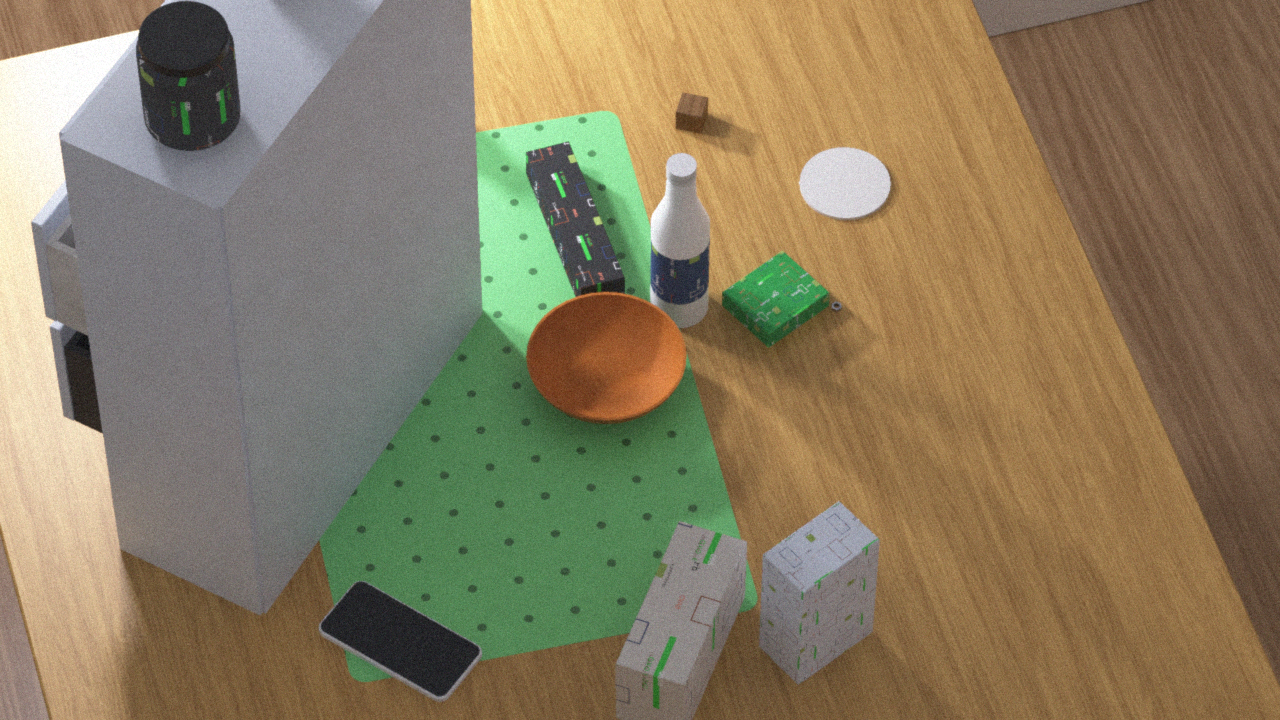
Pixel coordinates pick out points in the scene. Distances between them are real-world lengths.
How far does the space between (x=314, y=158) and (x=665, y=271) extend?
0.612m

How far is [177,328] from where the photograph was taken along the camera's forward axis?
14.449 feet

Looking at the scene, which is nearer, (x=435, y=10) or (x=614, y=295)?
(x=435, y=10)

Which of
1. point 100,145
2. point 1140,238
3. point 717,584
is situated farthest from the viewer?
point 1140,238

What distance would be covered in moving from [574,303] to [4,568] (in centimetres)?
102.8

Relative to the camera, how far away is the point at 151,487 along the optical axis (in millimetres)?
4653

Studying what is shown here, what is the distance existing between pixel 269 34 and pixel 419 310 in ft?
1.709

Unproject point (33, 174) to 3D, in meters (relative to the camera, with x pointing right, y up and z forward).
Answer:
(-0.643, 0.197, 5.069)

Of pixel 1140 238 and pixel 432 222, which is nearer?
pixel 432 222

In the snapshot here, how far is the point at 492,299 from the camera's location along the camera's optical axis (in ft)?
16.307

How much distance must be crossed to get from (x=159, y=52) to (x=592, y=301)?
2.831 ft

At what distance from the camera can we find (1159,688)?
468.6 centimetres

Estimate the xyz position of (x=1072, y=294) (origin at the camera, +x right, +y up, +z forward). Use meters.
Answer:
(0.450, 0.068, 4.978)

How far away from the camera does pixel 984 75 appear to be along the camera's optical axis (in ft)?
16.915

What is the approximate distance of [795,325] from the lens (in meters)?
4.943

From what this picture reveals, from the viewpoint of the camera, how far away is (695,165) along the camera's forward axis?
15.686 ft

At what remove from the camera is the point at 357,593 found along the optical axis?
186.60 inches
